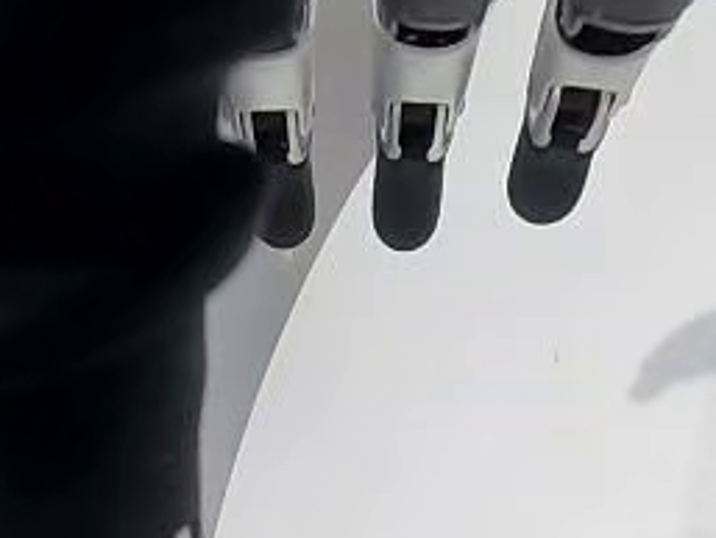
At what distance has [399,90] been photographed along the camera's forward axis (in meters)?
0.139

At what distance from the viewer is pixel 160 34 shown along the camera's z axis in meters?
0.053

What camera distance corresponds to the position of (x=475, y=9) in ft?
0.356

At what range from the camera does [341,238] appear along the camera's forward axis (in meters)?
0.500

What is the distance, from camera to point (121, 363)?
5.3cm

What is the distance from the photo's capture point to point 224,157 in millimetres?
60
